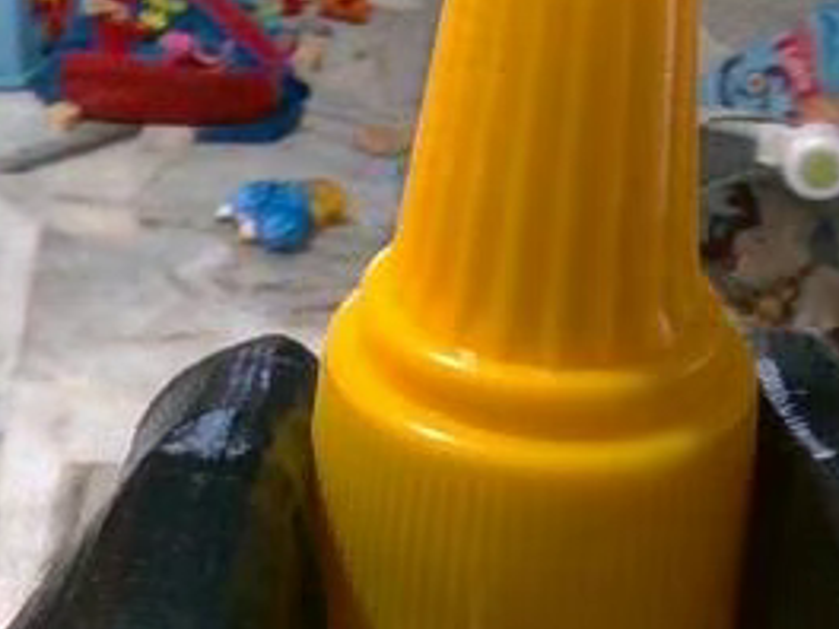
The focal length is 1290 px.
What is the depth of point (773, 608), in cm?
8.1
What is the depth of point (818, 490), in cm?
7.4
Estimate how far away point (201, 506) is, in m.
0.071
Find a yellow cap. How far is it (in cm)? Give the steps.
Position in the image: (535, 424)
Edge pixels: (357, 291), (736, 331)
Apparent size = √((736 - 357)² + (331 - 291)²) = 381 px
True size ≈ 2.3 cm
Depth = focal length · true size / apparent size = 1290 · 2.3 / 381 = 7.8 cm
